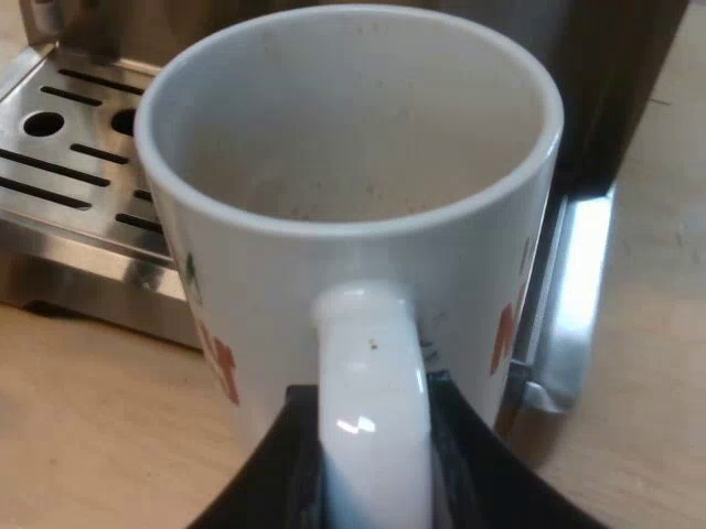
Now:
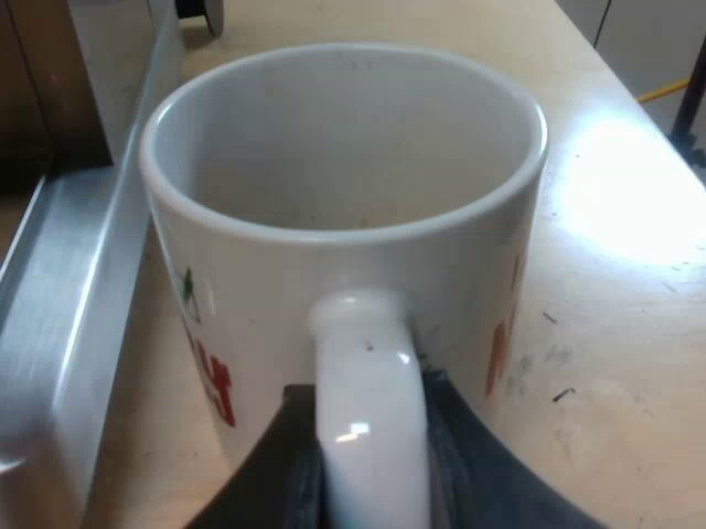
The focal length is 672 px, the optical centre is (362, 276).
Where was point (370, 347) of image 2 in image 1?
moved
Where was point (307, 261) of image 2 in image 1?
moved
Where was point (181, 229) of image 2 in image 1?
moved
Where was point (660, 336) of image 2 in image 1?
out of view
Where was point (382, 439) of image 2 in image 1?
moved
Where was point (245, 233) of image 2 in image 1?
moved
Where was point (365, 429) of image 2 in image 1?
moved
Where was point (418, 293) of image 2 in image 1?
moved
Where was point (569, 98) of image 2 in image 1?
out of view
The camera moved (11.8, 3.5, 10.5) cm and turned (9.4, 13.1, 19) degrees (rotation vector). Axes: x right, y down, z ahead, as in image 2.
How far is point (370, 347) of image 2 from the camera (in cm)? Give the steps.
In image 1: it moved, so can't triangulate
Depth ~ 10.5 cm
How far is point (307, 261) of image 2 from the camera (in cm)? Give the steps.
In image 1: it moved, so can't triangulate
Depth ~ 11.2 cm
